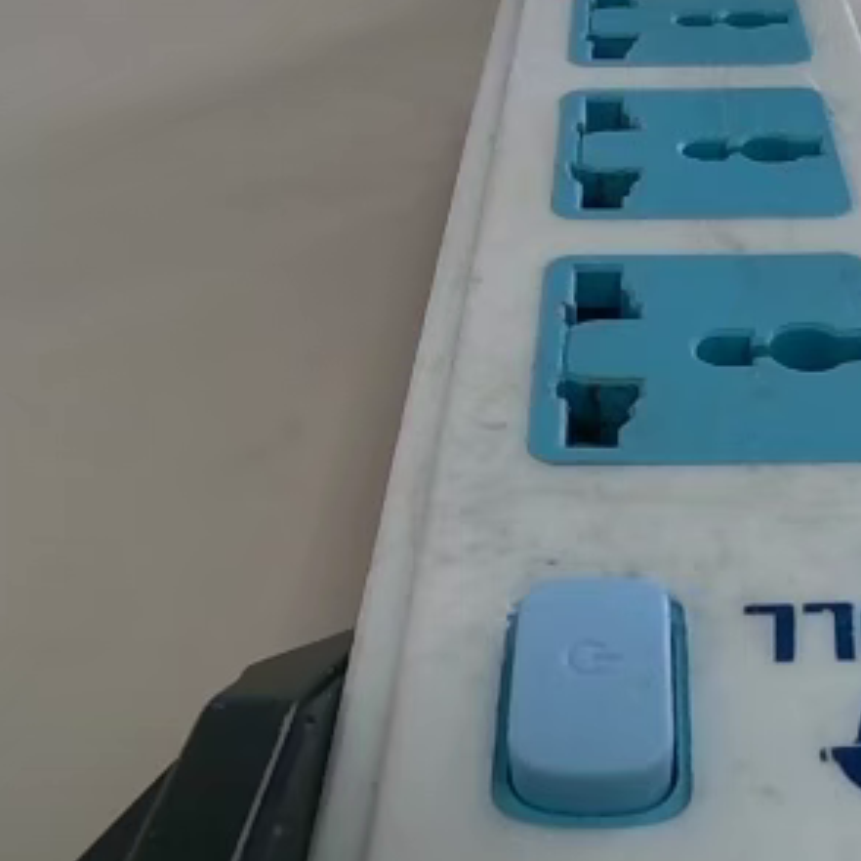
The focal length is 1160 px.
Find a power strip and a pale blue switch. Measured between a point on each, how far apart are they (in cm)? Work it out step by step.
Power strip: pixel (754, 821), depth ≈ 7.4 cm
Pale blue switch: pixel (590, 730), depth ≈ 7.5 cm
Offset across the image ≈ 1.2 cm
Depth offset = 7.5 - 7.4 = 0.1 cm
Total distance = √(offset across the image² + depth offset²) = √(1.2² + 0.1²) = 1.2 cm
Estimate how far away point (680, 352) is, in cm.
11.0
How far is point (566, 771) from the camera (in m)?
0.073
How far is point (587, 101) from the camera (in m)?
0.151
